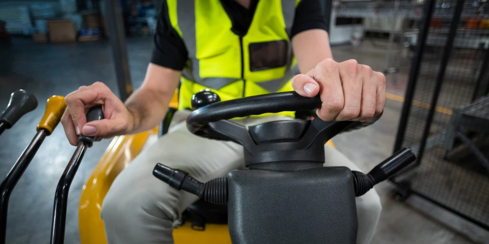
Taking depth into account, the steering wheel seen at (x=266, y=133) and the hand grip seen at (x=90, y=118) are 29.3 cm apart.
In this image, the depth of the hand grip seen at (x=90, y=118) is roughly 61.5 cm.
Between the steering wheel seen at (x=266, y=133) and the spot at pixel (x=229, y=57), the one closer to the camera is the steering wheel seen at (x=266, y=133).
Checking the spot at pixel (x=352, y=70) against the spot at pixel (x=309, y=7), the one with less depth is the spot at pixel (x=352, y=70).
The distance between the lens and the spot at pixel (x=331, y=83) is 48.8 cm.
